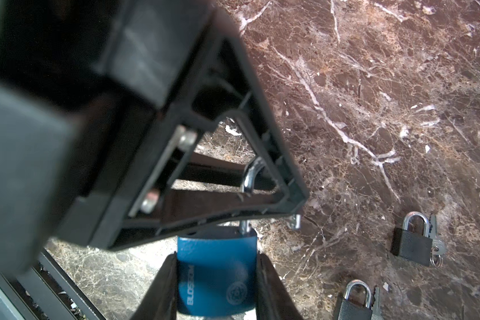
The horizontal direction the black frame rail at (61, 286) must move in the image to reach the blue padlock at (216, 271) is right.
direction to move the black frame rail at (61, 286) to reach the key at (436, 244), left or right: right
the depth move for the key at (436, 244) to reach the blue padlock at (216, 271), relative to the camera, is closer
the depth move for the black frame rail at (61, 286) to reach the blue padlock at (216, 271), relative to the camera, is closer
